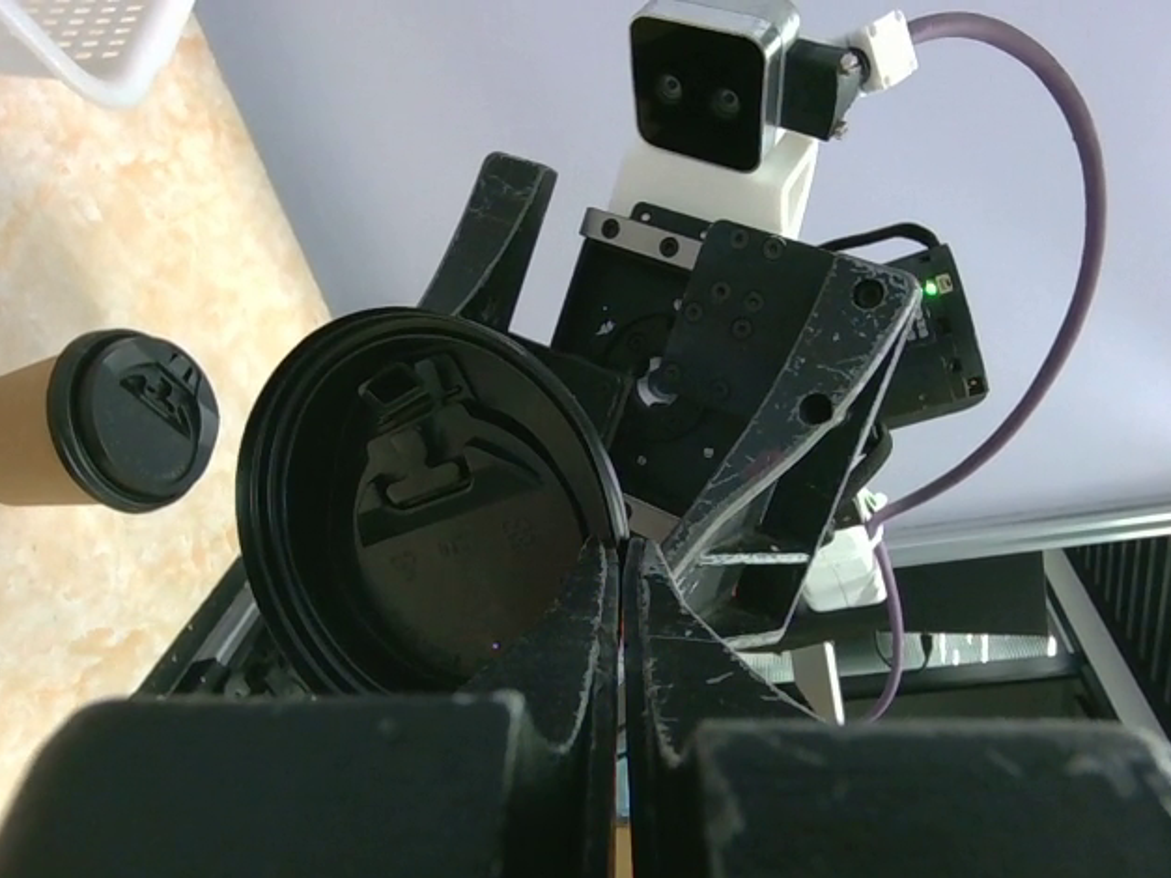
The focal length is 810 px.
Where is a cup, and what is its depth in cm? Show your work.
Pixel: (83, 430)
Edge pixels: (73, 503), (83, 335)
Apparent size = √((83 - 73)² + (503 - 335)²) = 168 px
Actual size ≈ 7.7 cm
Depth = focal length · actual size / apparent size = 810 · 7.7 / 168 = 37.1 cm
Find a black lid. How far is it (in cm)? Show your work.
Pixel: (133, 410)
Edge pixels: (132, 331), (132, 510)
Apparent size = 510 - 331 = 179 px
Actual size ≈ 8.6 cm
Depth = focal length · actual size / apparent size = 810 · 8.6 / 179 = 38.9 cm
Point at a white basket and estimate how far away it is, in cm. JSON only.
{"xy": [94, 45], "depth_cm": 41.2}
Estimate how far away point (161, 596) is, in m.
0.508
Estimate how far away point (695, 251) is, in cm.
23.5
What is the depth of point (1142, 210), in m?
0.702
